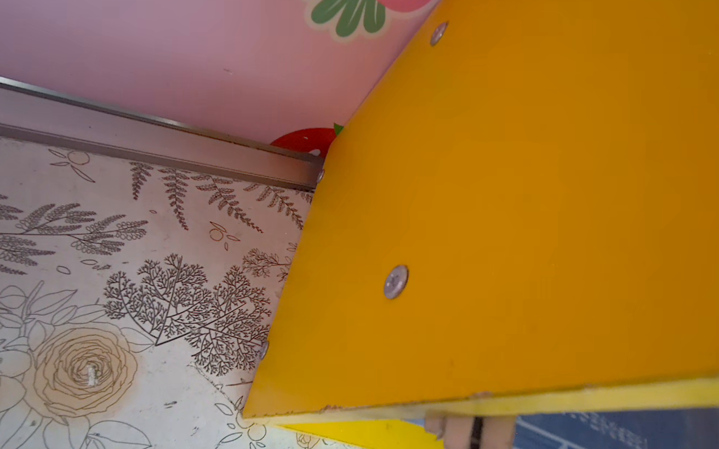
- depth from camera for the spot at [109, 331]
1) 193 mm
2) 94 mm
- 1
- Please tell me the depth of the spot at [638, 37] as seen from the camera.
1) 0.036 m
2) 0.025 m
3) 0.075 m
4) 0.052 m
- 3
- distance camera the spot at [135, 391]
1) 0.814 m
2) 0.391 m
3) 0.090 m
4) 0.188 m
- 4
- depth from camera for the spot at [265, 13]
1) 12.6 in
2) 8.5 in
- 2
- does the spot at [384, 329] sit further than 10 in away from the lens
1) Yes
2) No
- 2
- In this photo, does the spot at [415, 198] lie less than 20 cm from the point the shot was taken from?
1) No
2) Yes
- 2
